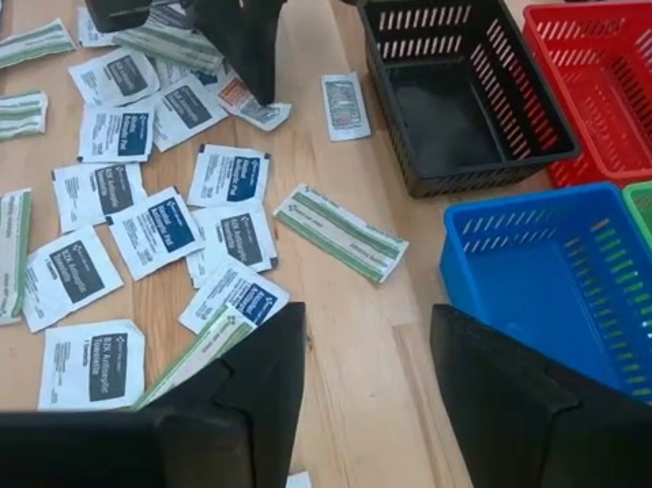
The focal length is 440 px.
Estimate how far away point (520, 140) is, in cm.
32.1
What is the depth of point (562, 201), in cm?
26.5
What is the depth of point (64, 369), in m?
0.250
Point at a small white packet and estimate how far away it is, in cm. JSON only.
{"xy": [95, 351], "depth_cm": 25.5}
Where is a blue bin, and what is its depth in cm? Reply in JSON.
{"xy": [551, 272], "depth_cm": 29.8}
